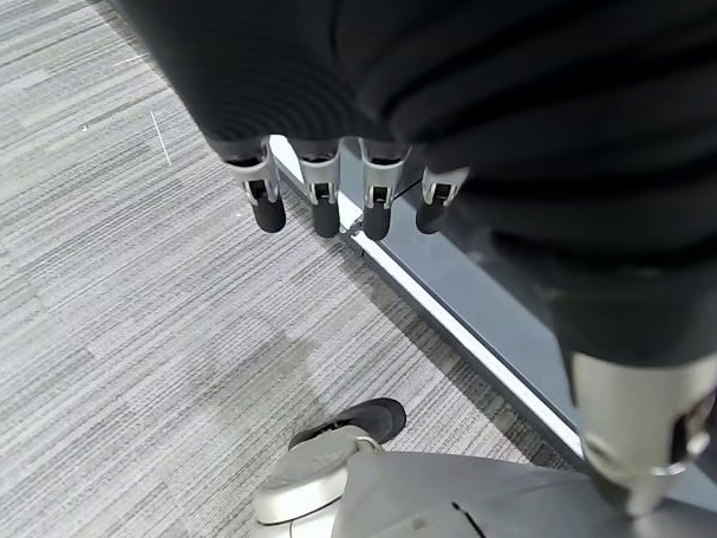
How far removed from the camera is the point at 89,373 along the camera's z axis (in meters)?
0.569

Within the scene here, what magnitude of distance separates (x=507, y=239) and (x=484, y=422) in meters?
0.588

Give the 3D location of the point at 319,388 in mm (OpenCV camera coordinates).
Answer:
(-64, 194, 582)

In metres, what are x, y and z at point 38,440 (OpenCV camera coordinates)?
(-0.458, 0.246, 0.522)

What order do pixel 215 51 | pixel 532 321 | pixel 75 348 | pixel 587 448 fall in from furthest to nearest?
pixel 75 348 > pixel 532 321 > pixel 587 448 > pixel 215 51

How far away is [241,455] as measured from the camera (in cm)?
53.4

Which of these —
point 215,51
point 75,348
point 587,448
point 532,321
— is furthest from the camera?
point 75,348

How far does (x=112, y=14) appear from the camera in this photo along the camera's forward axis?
0.957 meters

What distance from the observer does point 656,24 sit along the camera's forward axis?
0.031m

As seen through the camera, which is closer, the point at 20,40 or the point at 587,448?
the point at 587,448

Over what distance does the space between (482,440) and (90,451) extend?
1.907 ft

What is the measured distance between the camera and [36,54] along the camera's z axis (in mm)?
878

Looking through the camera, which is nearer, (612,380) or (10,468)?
(612,380)

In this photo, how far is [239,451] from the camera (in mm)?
536

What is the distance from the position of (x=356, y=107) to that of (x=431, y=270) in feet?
1.519

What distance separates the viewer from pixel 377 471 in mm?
180

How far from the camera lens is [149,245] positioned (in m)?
0.675

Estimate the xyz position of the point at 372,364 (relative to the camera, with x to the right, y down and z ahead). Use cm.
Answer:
(2.3, 16.2, 60.4)

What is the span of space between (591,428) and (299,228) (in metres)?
0.656

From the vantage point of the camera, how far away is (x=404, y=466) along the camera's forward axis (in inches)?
6.85

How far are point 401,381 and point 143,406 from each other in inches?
15.60

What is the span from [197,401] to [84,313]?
244 millimetres

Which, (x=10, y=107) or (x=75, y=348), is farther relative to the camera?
(x=10, y=107)
